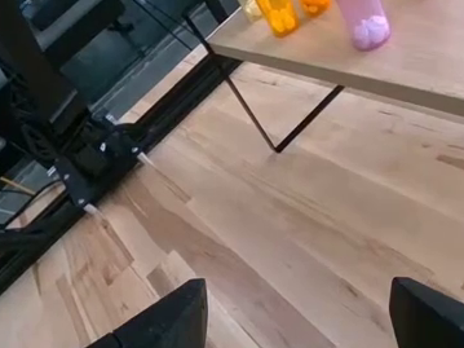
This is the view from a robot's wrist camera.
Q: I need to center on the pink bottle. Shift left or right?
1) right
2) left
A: 1
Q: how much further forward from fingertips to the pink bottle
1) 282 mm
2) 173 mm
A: 2
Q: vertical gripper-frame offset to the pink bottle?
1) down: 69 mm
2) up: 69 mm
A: 2
